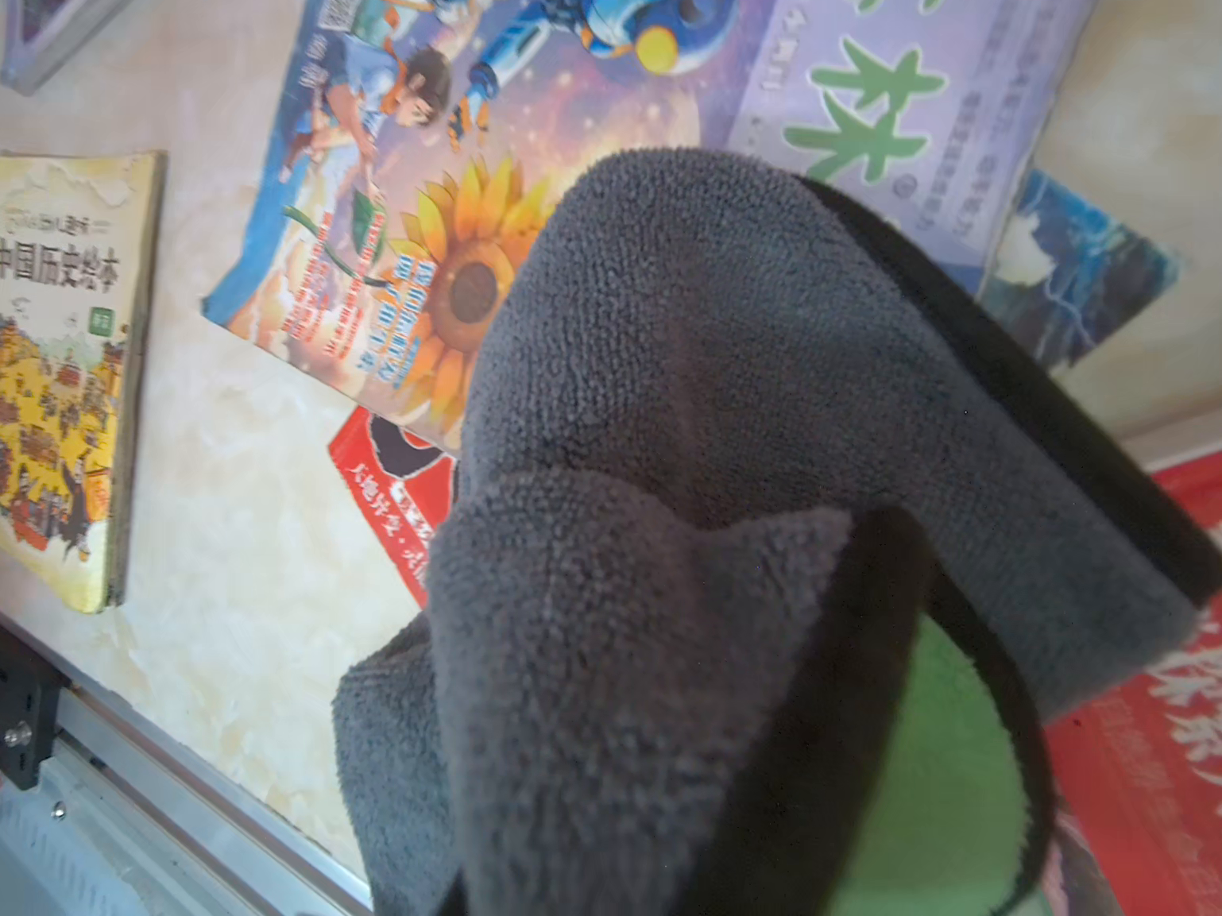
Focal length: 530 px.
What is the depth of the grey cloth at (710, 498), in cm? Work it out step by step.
Real size ≈ 12.9 cm
Edge pixels: (340, 687), (966, 368)
Size in pixels = sqrt((966 - 340)^2 + (687 - 368)^2) = 703 px
Distance from the camera = focal length * real size / size in pixels = 530 * 12.9 / 703 = 9.7 cm
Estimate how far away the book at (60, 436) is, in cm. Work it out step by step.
Real size ≈ 24.0 cm
Edge pixels: (60, 596), (62, 158)
Size in pixels = sqrt((62 - 60)^2 + (596 - 158)^2) = 438 px
Distance from the camera = focal length * real size / size in pixels = 530 * 24.0 / 438 = 29.0 cm
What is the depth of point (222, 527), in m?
0.261
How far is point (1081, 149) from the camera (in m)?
0.126
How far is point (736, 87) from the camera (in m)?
0.144
